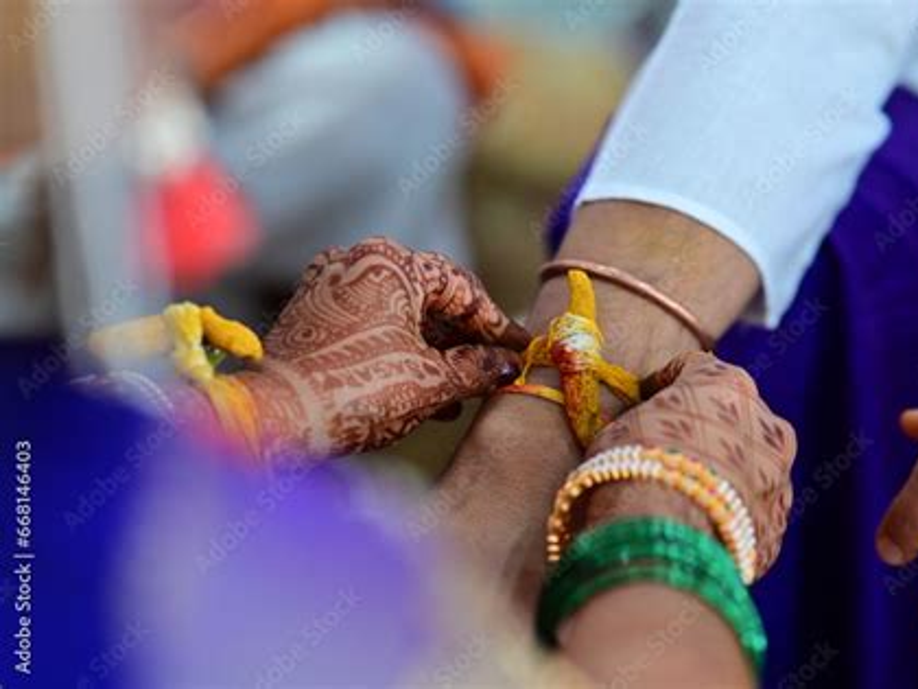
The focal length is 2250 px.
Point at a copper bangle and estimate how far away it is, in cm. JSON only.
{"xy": [634, 289], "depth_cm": 82.9}
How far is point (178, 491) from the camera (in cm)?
59.8
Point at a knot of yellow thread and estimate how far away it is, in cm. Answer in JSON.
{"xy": [578, 364], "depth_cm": 77.9}
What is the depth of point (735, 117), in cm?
85.2
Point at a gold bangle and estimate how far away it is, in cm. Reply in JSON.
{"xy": [669, 477], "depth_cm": 69.8}
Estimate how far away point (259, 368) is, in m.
0.724
